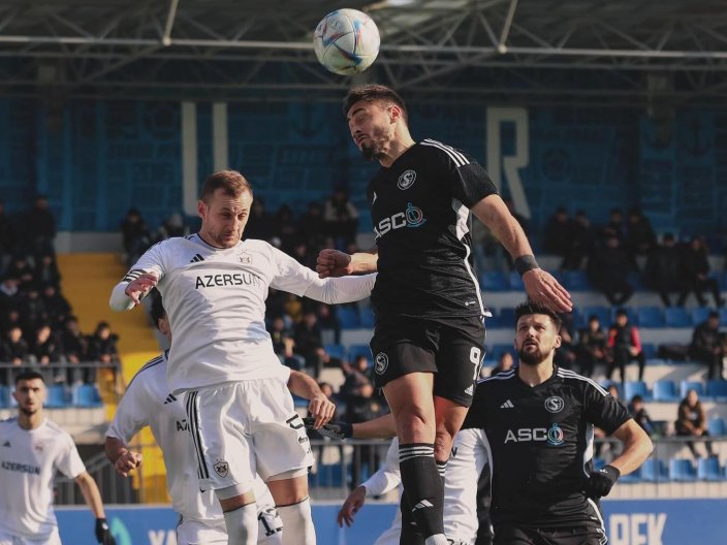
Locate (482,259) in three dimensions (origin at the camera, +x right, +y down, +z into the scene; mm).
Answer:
(2157, -233, 29080)

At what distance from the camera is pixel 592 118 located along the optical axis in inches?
1292

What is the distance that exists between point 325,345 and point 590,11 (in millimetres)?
7861

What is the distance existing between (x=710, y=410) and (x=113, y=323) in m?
9.60

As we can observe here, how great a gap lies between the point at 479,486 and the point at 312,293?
3.63 m

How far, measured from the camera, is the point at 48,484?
12725mm

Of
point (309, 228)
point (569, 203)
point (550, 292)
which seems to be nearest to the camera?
point (550, 292)

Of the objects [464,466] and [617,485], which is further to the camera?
[617,485]

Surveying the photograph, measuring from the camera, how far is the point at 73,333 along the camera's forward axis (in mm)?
22310

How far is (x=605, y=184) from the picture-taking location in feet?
107

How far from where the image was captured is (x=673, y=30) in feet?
96.3

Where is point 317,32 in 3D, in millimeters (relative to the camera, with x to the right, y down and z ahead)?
(-264, -1380, 9242)

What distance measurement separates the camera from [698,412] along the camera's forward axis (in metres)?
21.6

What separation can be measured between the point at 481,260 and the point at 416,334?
21515 millimetres

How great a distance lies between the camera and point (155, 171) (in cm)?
3058

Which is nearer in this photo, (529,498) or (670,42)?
(529,498)

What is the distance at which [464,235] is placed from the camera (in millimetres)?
7707

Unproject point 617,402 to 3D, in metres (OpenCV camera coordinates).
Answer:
(1.40, 0.72, 8.91)

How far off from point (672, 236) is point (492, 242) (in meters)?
3.26

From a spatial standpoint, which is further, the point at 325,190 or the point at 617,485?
the point at 325,190

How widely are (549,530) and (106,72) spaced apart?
21.4 metres

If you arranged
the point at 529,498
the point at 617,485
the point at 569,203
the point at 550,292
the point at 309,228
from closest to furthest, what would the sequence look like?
the point at 550,292, the point at 529,498, the point at 617,485, the point at 309,228, the point at 569,203

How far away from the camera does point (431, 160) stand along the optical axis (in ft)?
25.0
